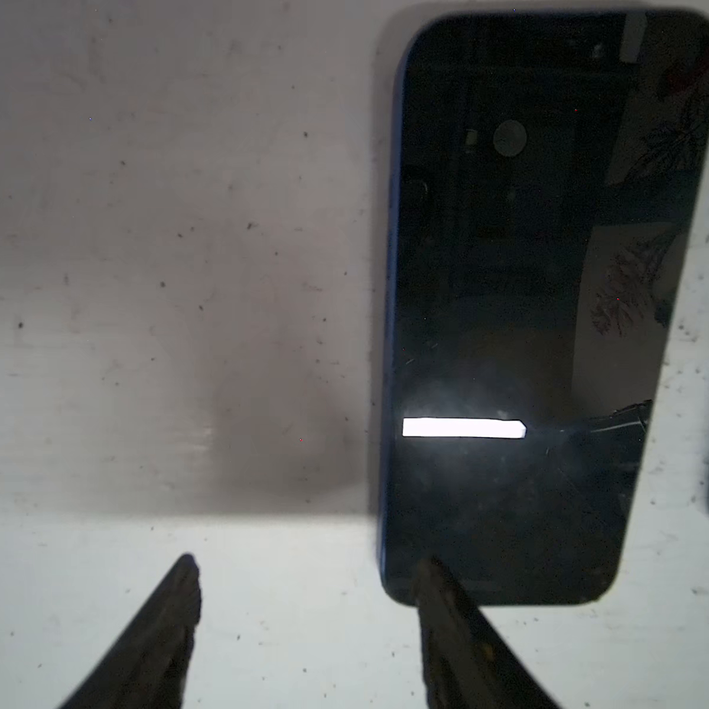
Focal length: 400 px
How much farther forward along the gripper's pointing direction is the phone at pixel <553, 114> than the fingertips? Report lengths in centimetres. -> 4 centimetres
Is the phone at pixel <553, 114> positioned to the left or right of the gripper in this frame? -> right
